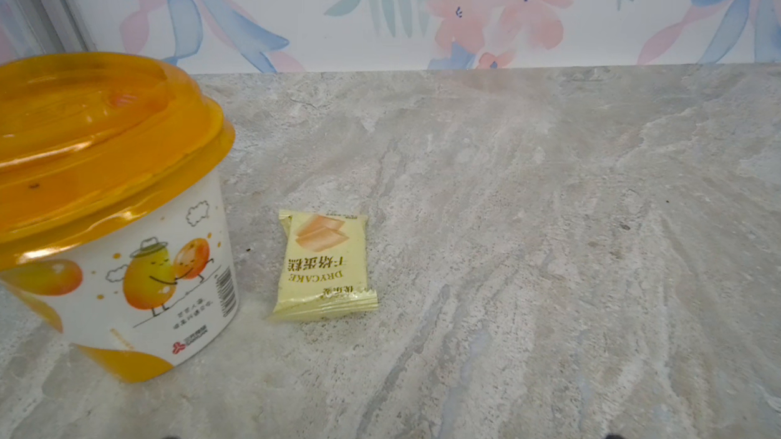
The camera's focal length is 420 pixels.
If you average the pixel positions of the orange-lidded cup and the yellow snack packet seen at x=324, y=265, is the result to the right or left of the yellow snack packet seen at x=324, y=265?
Left
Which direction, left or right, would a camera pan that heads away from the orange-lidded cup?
Right
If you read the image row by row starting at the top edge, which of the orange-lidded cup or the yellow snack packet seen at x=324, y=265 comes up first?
The orange-lidded cup
